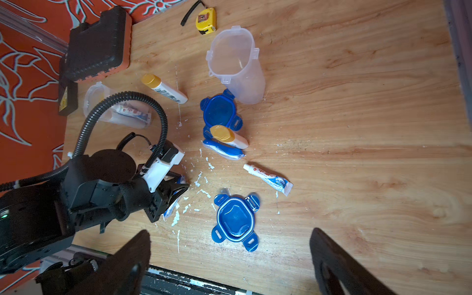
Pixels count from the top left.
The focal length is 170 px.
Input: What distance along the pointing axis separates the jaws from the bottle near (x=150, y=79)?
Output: about 307 millimeters
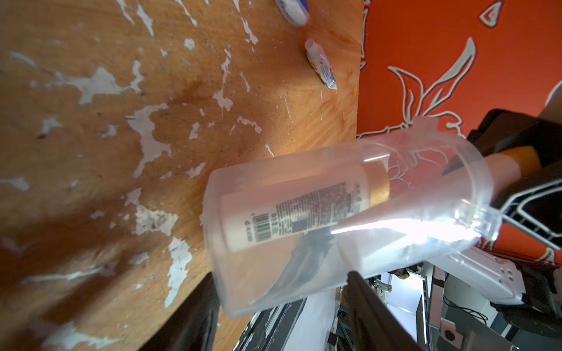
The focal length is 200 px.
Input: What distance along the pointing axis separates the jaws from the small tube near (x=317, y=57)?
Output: about 194 millimeters
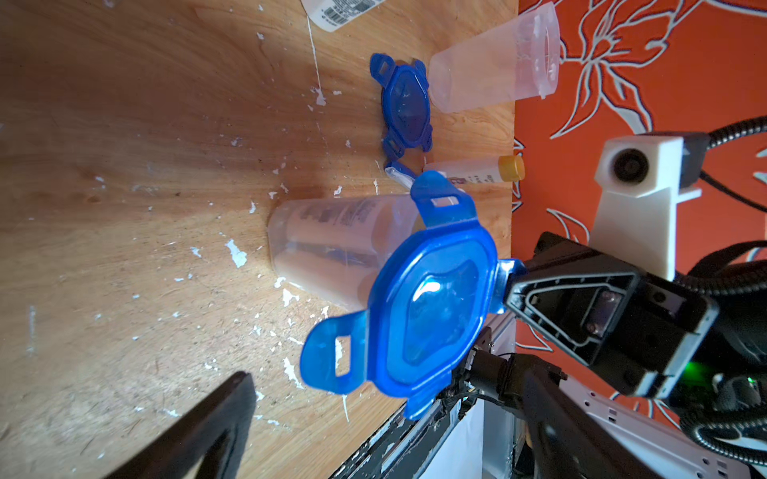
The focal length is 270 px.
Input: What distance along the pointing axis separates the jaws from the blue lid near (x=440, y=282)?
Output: about 37 millimeters
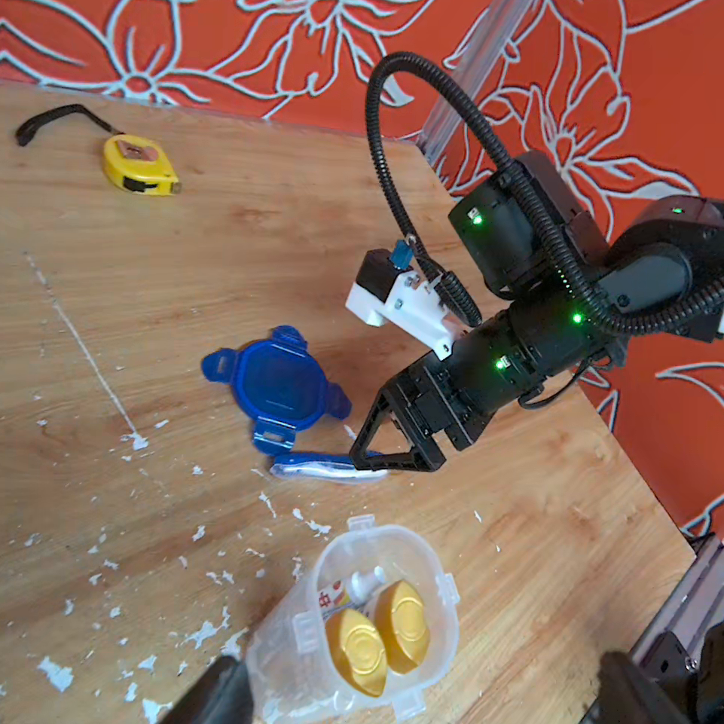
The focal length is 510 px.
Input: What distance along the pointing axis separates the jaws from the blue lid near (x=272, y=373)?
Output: about 346 millimeters
